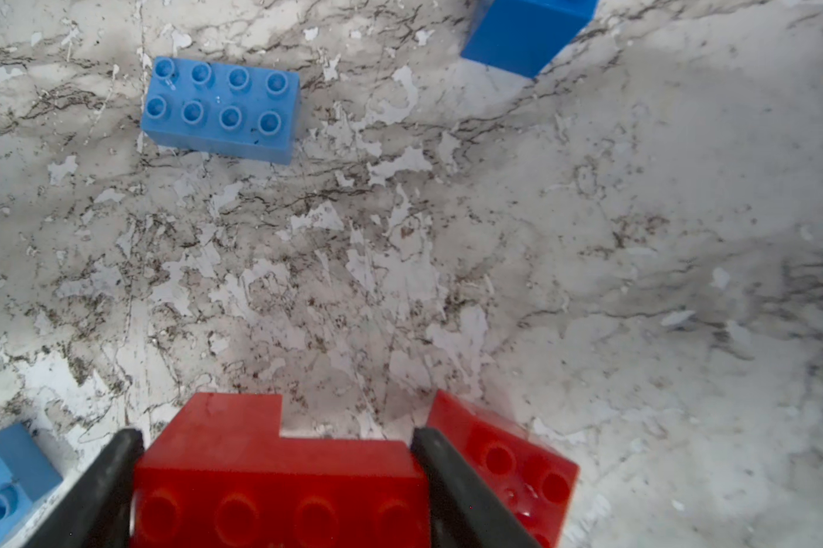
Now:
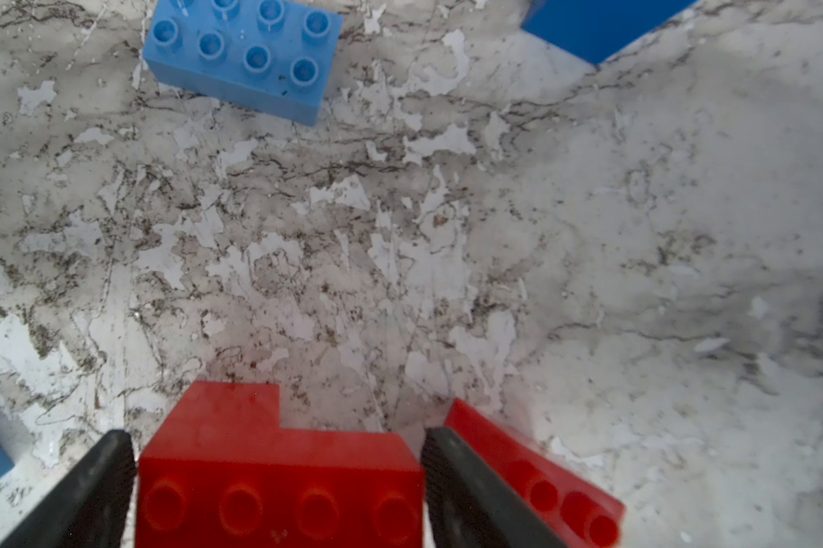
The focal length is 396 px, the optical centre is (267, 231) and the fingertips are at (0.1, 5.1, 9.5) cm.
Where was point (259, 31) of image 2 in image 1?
[232, 95]
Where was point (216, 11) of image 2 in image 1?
[195, 85]
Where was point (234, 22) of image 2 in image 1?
[211, 91]
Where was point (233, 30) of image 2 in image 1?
[210, 98]
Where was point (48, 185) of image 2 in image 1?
[76, 240]
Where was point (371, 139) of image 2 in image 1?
[339, 169]
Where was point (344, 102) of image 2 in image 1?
[313, 141]
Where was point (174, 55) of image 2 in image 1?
[165, 124]
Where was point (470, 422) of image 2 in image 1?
[453, 411]
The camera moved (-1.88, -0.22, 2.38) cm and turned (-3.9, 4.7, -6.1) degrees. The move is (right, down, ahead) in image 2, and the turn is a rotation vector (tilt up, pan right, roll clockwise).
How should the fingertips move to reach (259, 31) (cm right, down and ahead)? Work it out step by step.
Same point in image 1: (232, 95)
Lens distortion: small
Without the rotation = (232, 95) rotated by (3.9, -4.7, 6.1) degrees = (214, 58)
Disparity in x = 214 − 259 = -45 px
Pixels from centre = 214 − 267 = -53 px
Depth = (focal length × move right − pixels from centre × move ahead) ÷ disparity = (396 × (-1.88) − (-53) × 2.38) ÷ (-45) = (-744.48 − (-126.14)) ÷ (-45) = -618.34 ÷ (-45) = 13.7 cm
Right of the camera ≈ -0.3 cm
Down from the camera ≈ -6.5 cm
Offset = (right, down, depth) − fingertips = (-0.3, -6.5, 13.7) − (0.1, 5.1, 9.5) = (-0.4, -11.6, 4.2) cm
Between the fingers? no
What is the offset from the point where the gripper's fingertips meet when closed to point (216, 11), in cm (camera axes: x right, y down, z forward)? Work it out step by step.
Same point in image 1: (195, 85)
Lens distortion: small
Without the rotation = (195, 85) rotated by (3.9, -4.7, 6.1) degrees = (177, 42)
Disparity in x = 177 − 216 = -39 px
Pixels from centre = 177 − 267 = -90 px
Depth = (focal length × move right − pixels from centre × move ahead) ÷ disparity = (396 × (-1.88) − (-90) × 2.38) ÷ (-39) = (-744.48 − (-214.2)) ÷ (-39) = -530.28 ÷ (-39) = 13.6 cm
Right of the camera ≈ -1.8 cm
Down from the camera ≈ -7.1 cm
Offset = (right, down, depth) − fingertips = (-1.8, -7.1, 13.6) − (0.1, 5.1, 9.5) = (-1.9, -12.2, 4.1) cm
Between the fingers? no
